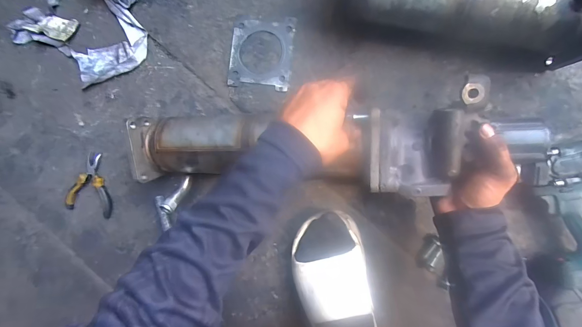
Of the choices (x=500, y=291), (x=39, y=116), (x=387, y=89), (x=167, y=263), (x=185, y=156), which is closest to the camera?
(x=167, y=263)

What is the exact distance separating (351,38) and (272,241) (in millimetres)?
356

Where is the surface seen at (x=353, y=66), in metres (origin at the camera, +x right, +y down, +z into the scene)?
(0.098, -0.152, 0.447)

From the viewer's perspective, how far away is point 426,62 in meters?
0.438

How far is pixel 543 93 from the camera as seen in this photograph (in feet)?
1.382

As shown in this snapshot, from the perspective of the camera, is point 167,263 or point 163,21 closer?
point 167,263

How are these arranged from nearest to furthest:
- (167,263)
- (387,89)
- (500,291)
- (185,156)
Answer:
(167,263), (500,291), (185,156), (387,89)

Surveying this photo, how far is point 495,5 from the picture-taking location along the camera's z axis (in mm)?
338

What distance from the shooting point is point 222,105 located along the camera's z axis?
1.584 feet

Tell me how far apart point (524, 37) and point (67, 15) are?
699 millimetres

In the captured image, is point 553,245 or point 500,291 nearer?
point 500,291

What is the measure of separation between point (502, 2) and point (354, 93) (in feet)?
0.668

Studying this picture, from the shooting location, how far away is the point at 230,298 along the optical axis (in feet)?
1.643

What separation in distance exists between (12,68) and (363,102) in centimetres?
62.7

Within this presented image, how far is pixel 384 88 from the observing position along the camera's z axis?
1.467 ft

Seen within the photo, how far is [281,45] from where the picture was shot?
1.493ft

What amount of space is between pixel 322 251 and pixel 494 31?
0.374 m

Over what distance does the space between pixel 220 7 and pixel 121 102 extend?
0.239 meters

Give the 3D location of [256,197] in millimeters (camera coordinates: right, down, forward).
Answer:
(-28, 28, 231)

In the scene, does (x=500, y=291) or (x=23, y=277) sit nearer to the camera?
(x=500, y=291)

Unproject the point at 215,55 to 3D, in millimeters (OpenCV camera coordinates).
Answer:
(-127, -181, 478)

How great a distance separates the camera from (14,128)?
1.689ft

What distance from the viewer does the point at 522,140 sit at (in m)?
0.312
